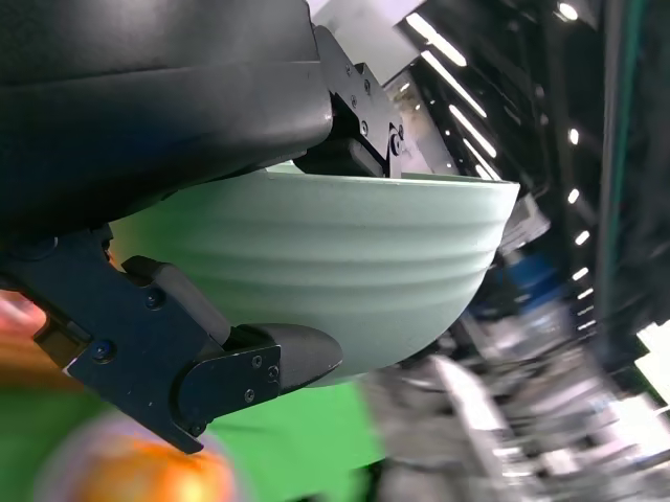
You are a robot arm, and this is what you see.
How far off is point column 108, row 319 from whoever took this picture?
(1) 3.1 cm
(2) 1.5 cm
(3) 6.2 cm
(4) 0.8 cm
3
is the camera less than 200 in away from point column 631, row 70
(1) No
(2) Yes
2
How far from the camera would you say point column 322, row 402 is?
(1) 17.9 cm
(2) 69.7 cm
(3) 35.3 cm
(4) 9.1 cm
2
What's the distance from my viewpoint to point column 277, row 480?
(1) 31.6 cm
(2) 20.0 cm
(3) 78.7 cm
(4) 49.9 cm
4
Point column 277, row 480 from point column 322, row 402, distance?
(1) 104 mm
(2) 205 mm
2
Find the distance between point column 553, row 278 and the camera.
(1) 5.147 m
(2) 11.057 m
1
